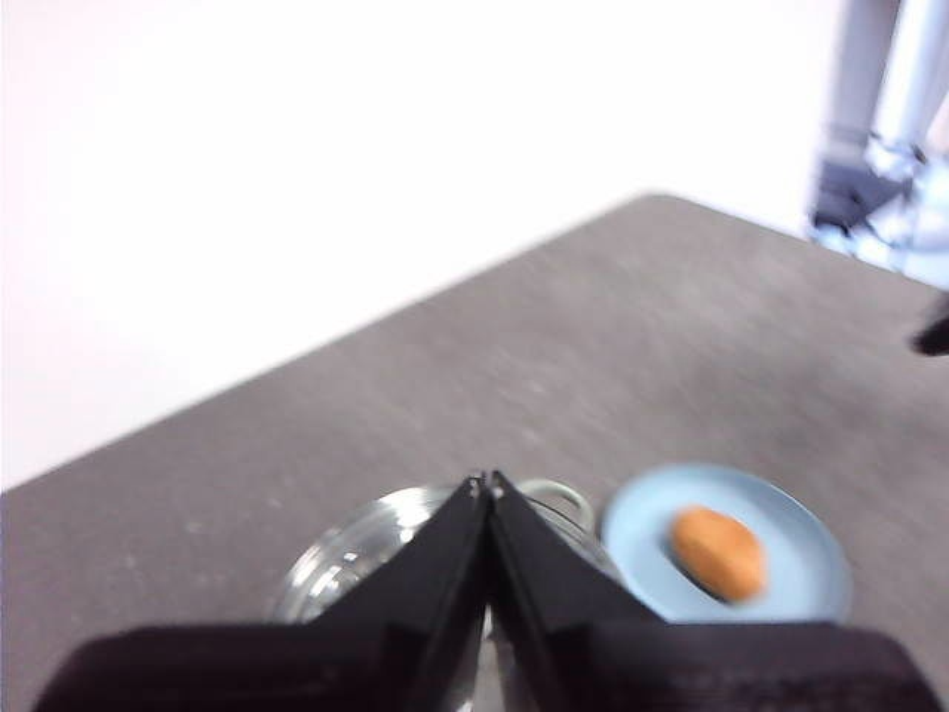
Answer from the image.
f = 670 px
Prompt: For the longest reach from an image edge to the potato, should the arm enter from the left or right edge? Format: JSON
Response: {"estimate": "left"}

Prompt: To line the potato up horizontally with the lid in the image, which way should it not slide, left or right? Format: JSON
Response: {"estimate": "right"}

